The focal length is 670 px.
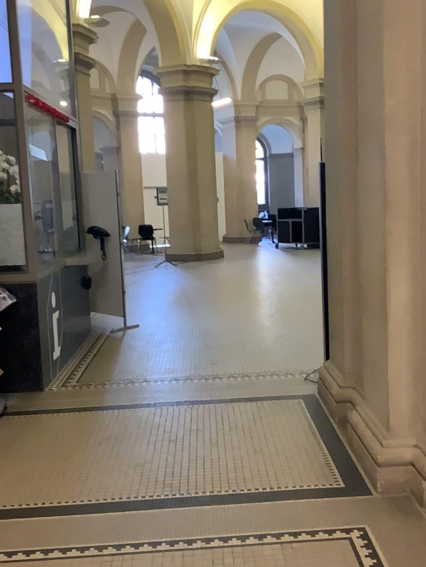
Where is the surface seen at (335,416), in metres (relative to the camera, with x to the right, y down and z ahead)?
(0.80, 0.87, 4.40)

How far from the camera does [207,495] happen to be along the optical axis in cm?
353

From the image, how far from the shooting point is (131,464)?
13.1ft

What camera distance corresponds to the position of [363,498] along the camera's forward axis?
342 centimetres

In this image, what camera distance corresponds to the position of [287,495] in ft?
11.4

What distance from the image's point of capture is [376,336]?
3765 millimetres

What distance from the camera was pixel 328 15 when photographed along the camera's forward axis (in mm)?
4022

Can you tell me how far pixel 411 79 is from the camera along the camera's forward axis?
10.6 feet

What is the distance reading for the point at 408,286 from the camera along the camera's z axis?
3.34 m

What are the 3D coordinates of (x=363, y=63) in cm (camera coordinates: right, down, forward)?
(88, -129, 388)

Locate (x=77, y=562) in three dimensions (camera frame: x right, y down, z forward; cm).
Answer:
(-58, 120, 296)

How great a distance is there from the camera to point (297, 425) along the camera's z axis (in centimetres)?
449

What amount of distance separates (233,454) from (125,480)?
67cm
